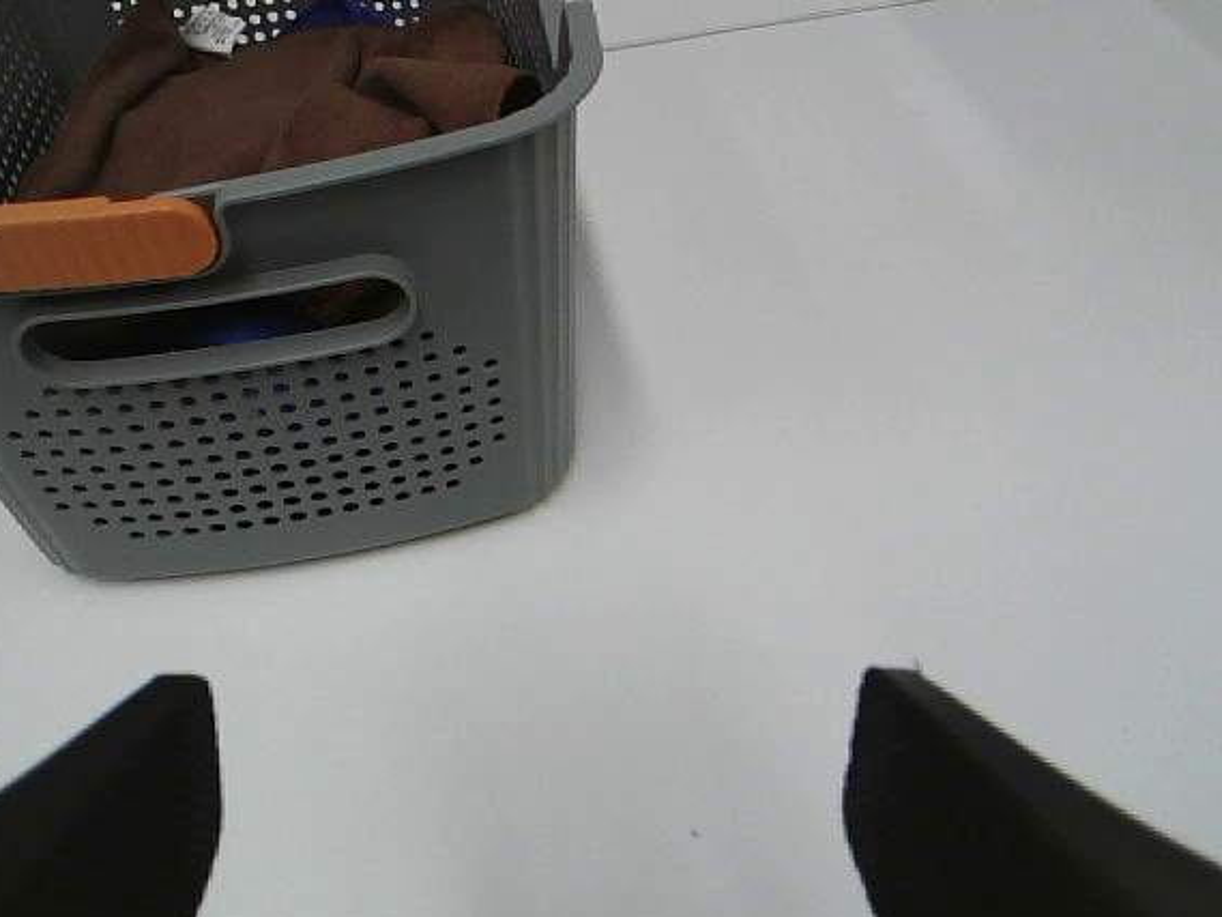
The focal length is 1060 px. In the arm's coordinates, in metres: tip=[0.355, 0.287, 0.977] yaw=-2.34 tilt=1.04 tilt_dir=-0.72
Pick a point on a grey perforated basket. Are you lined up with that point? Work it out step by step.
Grey perforated basket: pixel (299, 430)
Where the gripper would land if it went straight down: below the image
Offset right in the image ≈ -0.090 m
Offset up in the image ≈ 0.194 m
Image right, in the arm's axes = (cos(yaw), sin(yaw)) = (cos(-2.34), sin(-2.34)) = (-0.696, -0.718)
Image up, in the arm's axes = (-sin(yaw), cos(yaw)) = (0.718, -0.696)
Move = offset right × image right + offset up × image up = -0.090 × (-0.696, -0.718) + 0.194 × (0.718, -0.696) = (0.202, -0.070) m
New position = tip + move = (0.355, 0.287) + (0.202, -0.070) = (0.557, 0.217) m
Length of the move = √(0.202² + (-0.070)²) = 0.214 m
Lined up (within 0.02 m)? 0.214 ≥ 0.02, so no
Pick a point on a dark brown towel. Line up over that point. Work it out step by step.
Dark brown towel: pixel (278, 108)
Where the gripper would land if it went straight down: below the image
Offset right in the image ≈ -0.106 m
Offset up in the image ≈ 0.325 m
Image right, in the arm's axes = (cos(yaw), sin(yaw)) = (cos(-2.34), sin(-2.34)) = (-0.696, -0.718)
Image up, in the arm's axes = (-sin(yaw), cos(yaw)) = (0.718, -0.696)
Move = offset right × image right + offset up × image up = -0.106 × (-0.696, -0.718) + 0.325 × (0.718, -0.696) = (0.307, -0.150) m
New position = tip + move = (0.355, 0.287) + (0.307, -0.150) = (0.662, 0.137) m
Length of the move = √(0.307² + (-0.150)²) = 0.342 m
Already lined up (within 0.02 m)? 0.342 ≥ 0.02, so no
